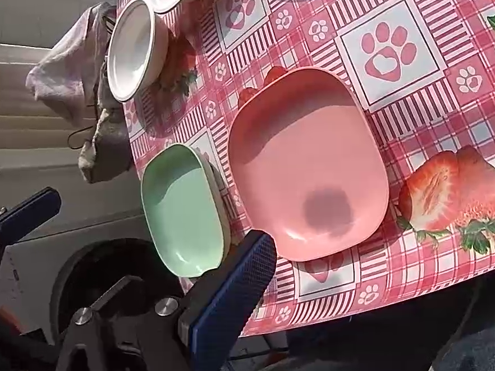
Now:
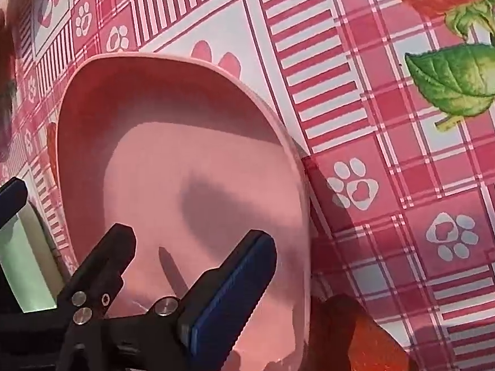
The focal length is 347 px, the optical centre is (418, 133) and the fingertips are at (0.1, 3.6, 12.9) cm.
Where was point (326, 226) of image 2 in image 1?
[456, 104]
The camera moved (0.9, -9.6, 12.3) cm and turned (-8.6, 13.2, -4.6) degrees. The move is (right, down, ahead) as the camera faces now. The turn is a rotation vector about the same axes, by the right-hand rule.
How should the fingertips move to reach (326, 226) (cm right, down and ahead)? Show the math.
Match in image 1: (456, 104)
Lens distortion: small
With the camera's turn undone = (456, 104) rotated by (8.6, -13.2, 4.6) degrees = (380, 50)
Shift in y = 50 - 226 = -176 px
Pixels from centre = 50 - 133 = -83 px
Depth = (focal length · move down - pixels from centre · move ahead) / shift = (347 · (-9.6) - (-83) · 12.3) / (-176) = (-3331.2 - (-1020.9)) / (-176) = -2310.3 / (-176) = 13.1 cm
Right of the camera ≈ -3.6 cm
Down from the camera ≈ 3.7 cm
Offset = (right, down, depth) - fingertips = (-3.6, 3.7, 13.1) - (0.1, 3.6, 12.9) = (-3.7, 0.1, 0.2) cm
Between the fingers? maybe
